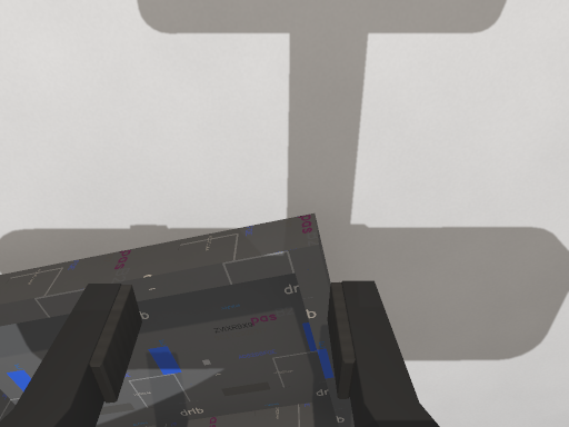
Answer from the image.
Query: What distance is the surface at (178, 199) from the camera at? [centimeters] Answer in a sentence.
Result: The surface at (178, 199) sits about 11.3 cm away.
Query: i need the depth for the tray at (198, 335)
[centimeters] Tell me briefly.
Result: Depth: 13.8 cm.
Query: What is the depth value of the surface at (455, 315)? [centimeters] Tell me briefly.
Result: Roughly 13.8 cm.
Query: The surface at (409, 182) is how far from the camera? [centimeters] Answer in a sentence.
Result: It's about 11.1 cm away.
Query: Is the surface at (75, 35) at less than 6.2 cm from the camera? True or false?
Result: false
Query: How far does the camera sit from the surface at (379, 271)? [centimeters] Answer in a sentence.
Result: The surface at (379, 271) sits about 12.8 cm away.
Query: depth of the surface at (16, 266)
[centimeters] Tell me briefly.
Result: Close to 12.5 cm.
